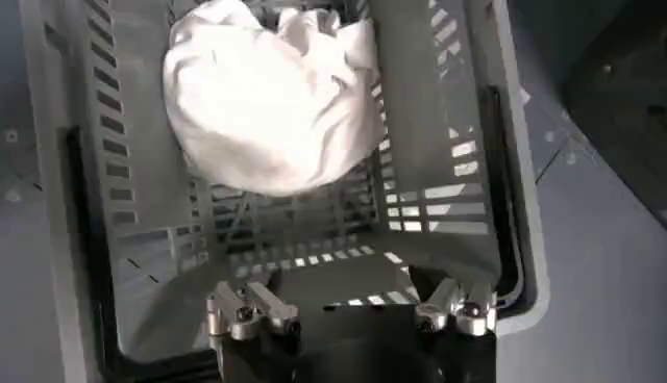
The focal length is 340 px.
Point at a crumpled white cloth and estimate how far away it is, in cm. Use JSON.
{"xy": [273, 88], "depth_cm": 35.6}
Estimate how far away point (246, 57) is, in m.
0.347
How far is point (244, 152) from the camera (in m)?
0.360
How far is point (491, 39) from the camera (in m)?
0.240
